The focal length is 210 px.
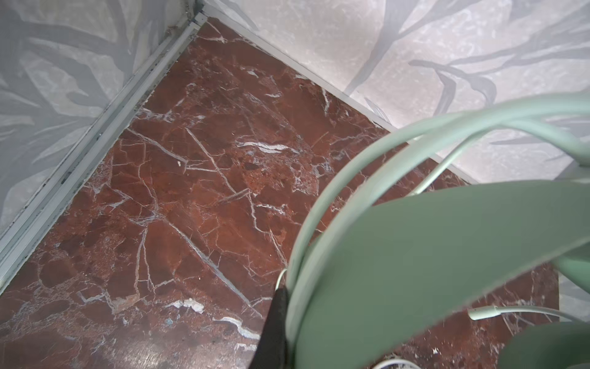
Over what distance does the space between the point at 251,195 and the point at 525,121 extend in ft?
1.167

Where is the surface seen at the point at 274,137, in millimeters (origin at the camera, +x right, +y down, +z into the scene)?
(-39, -88, 419)

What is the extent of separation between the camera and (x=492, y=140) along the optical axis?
1.559ft

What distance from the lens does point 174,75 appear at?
38.5cm

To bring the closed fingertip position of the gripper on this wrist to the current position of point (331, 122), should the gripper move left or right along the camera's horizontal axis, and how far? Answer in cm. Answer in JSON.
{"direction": "right", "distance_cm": 8.6}

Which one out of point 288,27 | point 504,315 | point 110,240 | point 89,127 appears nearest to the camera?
point 110,240

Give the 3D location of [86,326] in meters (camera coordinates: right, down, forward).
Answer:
(-0.282, 0.181, 0.280)

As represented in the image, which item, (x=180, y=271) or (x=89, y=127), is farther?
(x=89, y=127)

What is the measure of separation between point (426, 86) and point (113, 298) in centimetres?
64.6

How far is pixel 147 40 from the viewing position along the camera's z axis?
407 mm

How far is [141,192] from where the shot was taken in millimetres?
331

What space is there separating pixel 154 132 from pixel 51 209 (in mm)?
173

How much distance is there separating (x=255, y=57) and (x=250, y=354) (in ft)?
1.711

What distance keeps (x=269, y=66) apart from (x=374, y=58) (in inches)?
8.58

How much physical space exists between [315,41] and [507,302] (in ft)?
2.444

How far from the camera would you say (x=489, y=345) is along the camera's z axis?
0.472 meters

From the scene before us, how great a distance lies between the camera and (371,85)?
1.553 feet

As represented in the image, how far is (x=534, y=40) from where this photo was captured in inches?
12.12

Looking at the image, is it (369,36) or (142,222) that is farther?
(369,36)

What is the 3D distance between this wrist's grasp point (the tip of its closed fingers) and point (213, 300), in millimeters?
295

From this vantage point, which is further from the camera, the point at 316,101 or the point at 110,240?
the point at 316,101

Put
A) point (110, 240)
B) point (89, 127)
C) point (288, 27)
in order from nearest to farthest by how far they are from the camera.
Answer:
point (110, 240) < point (89, 127) < point (288, 27)

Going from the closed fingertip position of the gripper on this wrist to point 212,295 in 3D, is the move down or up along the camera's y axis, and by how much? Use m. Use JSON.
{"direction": "down", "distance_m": 0.117}

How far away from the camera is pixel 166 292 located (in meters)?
0.314

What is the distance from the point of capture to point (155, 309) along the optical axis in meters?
0.306

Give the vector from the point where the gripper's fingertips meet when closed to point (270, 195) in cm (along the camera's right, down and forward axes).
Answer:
(-4.3, -3.1, 29.8)

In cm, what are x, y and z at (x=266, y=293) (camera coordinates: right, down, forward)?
(-4.6, 17.7, 35.6)
